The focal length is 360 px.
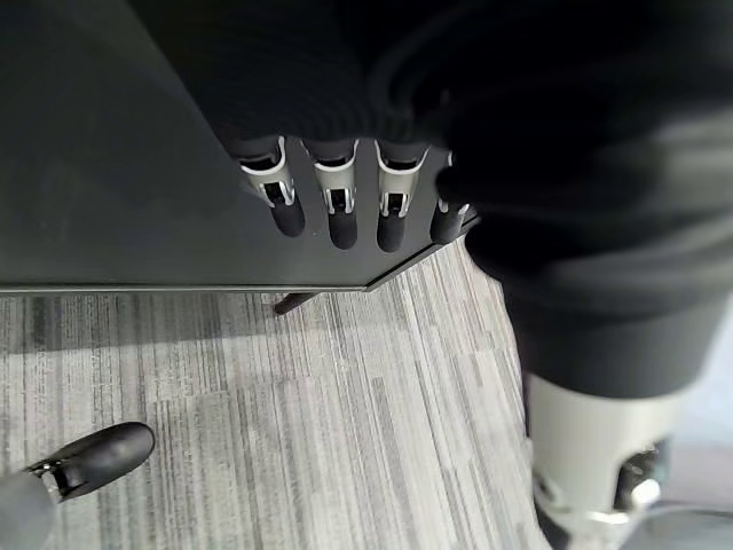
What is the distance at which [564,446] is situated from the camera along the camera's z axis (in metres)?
0.088

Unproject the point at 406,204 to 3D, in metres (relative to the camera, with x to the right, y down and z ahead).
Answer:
(0.013, -0.038, 0.148)

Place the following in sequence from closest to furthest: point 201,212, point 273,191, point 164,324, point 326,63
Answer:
point 326,63 → point 273,191 → point 201,212 → point 164,324

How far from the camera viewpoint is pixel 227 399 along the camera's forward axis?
590 millimetres

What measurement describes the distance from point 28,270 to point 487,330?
955mm

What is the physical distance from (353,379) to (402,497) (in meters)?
0.252

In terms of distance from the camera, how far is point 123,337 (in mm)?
538

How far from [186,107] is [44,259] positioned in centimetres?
20.0

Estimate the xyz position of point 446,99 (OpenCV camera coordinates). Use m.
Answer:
(0.012, -0.034, 0.061)

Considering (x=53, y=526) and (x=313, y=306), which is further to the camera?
(x=313, y=306)

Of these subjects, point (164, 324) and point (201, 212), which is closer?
point (201, 212)

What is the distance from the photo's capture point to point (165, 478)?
0.512 metres

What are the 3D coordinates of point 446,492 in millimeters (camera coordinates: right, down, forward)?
(155, 425, 776)

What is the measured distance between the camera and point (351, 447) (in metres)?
0.685

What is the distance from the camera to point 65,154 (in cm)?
18.6

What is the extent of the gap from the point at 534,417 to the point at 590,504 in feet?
0.089

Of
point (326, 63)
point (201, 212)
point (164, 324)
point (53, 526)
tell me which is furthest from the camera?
point (164, 324)

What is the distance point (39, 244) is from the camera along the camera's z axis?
0.254 meters

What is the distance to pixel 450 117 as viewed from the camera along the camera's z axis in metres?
0.064

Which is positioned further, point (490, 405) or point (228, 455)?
point (490, 405)

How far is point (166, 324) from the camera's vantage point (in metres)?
0.577

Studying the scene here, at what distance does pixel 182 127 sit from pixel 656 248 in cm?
21.1

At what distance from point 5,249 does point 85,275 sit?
0.214ft
